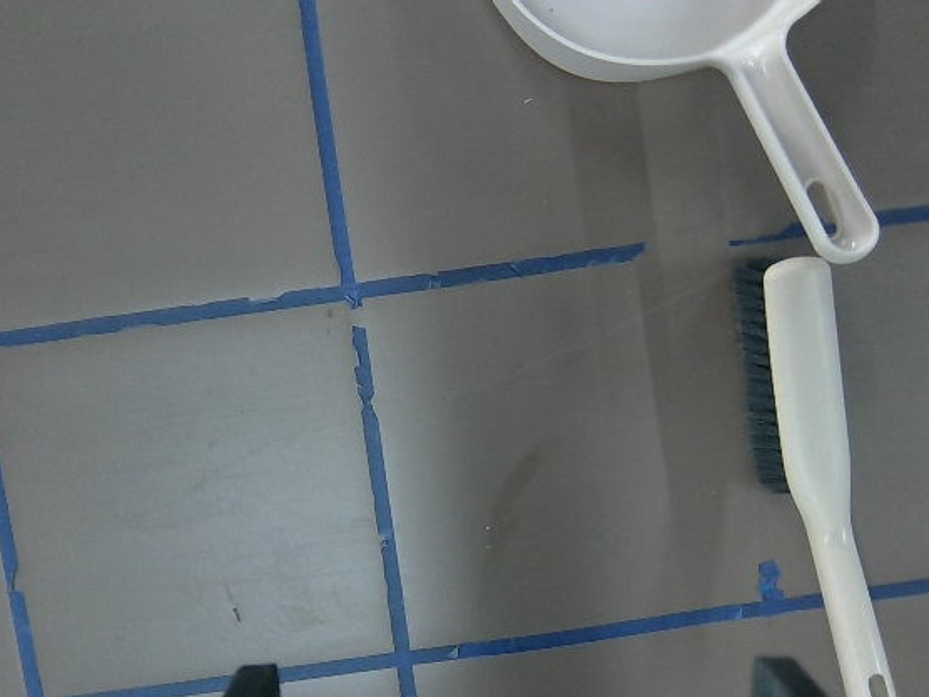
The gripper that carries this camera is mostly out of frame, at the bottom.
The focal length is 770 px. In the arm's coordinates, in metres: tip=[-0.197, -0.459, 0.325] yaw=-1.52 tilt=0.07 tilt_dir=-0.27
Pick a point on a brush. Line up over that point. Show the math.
Brush: pixel (814, 468)
Where the gripper would land: (464, 468)
Offset right in the picture ≈ 0.197 m
Offset up in the picture ≈ 0.002 m
Picture right, in the arm's axes = (cos(yaw), sin(yaw)) = (cos(-1.52), sin(-1.52)) = (0.051, -0.999)
Picture up, in the arm's axes = (-sin(yaw), cos(yaw)) = (0.999, 0.051)
Move = offset right × picture right + offset up × picture up = 0.197 × (0.051, -0.999) + 0.002 × (0.999, 0.051) = (0.012, -0.197) m
New position = tip + move = (-0.197, -0.459) + (0.012, -0.197) = (-0.185, -0.656) m
Length of the move = √(0.012² + (-0.197)²) = 0.197 m
Lined up before the move (within 0.02 m)? 0.197 ≥ 0.02, so no
